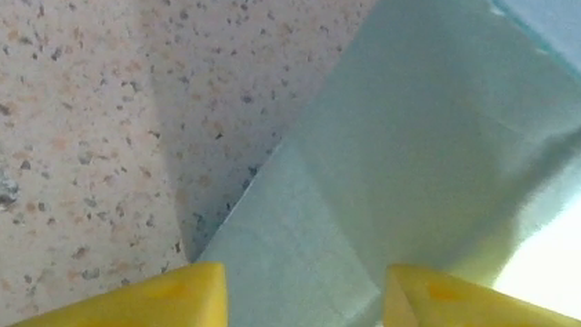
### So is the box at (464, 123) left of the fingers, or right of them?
Right.

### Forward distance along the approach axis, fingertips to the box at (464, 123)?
0.6 centimetres.

